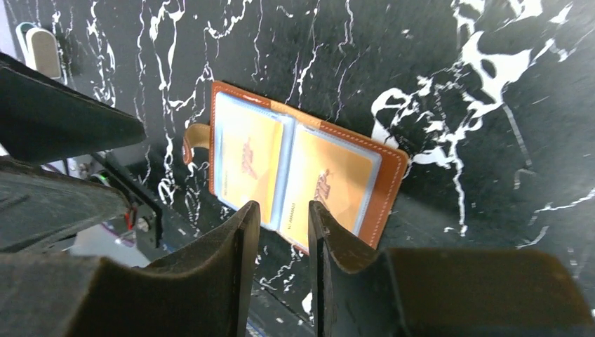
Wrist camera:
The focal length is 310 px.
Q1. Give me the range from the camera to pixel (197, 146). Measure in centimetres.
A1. Estimated at 27.0 centimetres.

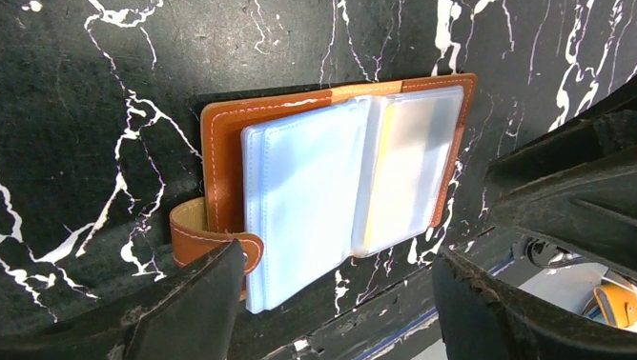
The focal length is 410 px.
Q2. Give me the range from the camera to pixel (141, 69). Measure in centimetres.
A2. Estimated at 14.1 centimetres.

